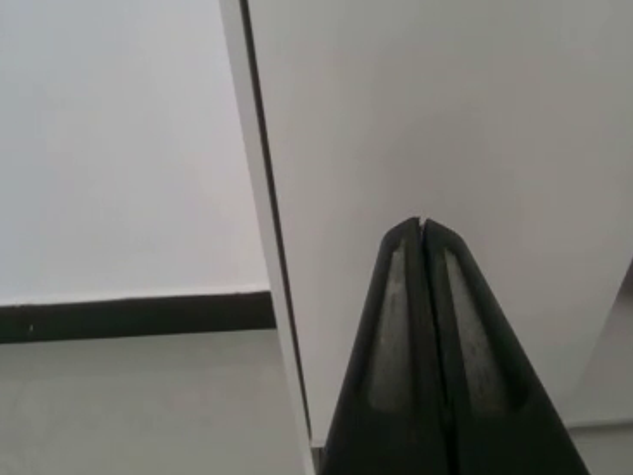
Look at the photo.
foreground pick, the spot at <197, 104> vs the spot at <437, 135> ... The spot at <437, 135>
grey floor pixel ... <50, 446>
